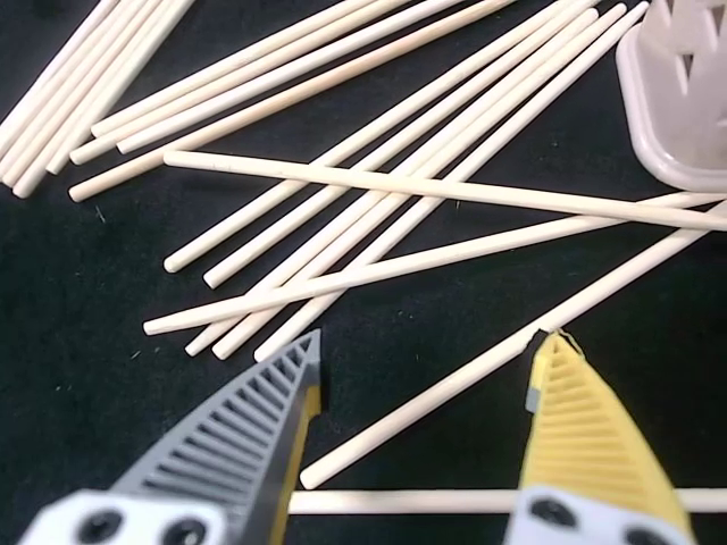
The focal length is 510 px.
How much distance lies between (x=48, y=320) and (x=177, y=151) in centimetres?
7.3

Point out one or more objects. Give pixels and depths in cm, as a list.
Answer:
- wooden chopsticks (374, 216): 17.7 cm

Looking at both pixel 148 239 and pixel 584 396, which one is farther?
pixel 148 239

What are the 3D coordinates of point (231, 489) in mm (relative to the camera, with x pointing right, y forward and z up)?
(-21, 83, -34)

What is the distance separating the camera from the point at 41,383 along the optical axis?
0.562 feet

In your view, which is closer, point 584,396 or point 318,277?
point 584,396

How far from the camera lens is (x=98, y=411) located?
0.168 metres

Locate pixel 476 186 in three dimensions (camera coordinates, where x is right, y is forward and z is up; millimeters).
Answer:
(39, 173, 31)

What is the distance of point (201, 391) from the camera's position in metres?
0.167

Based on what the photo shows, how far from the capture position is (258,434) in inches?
3.76

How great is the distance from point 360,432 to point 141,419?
7.1 cm

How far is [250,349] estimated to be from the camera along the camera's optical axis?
16.9cm

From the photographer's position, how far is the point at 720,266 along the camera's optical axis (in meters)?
0.165

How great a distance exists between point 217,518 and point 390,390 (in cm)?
9.5

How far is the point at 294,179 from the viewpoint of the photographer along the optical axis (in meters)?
0.182

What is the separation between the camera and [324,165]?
0.182m

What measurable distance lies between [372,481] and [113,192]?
0.445 feet
